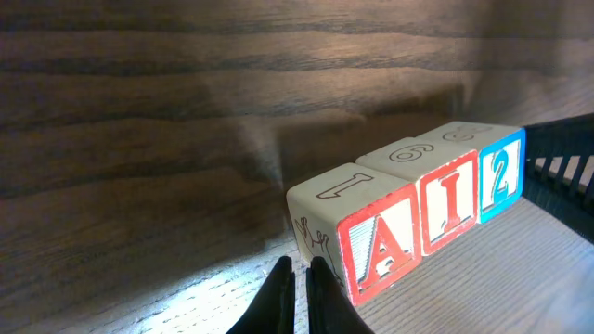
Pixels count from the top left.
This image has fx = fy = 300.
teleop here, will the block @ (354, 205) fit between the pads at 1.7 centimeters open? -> no
